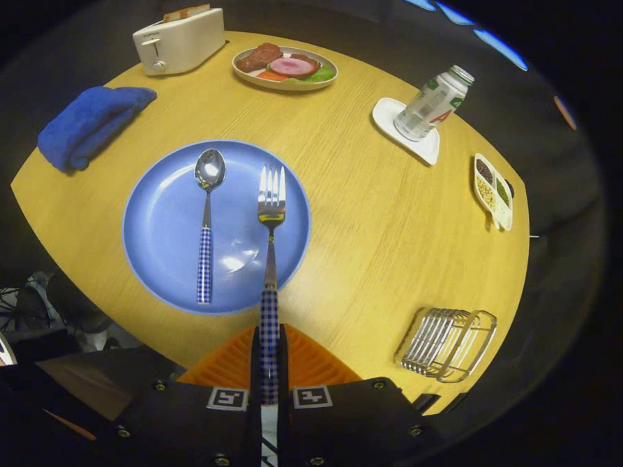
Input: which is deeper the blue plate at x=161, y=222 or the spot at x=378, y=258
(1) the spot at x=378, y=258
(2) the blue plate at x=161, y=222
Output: (1)
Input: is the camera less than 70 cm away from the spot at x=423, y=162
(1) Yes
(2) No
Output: (1)
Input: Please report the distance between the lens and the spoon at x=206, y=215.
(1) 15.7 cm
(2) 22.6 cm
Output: (2)
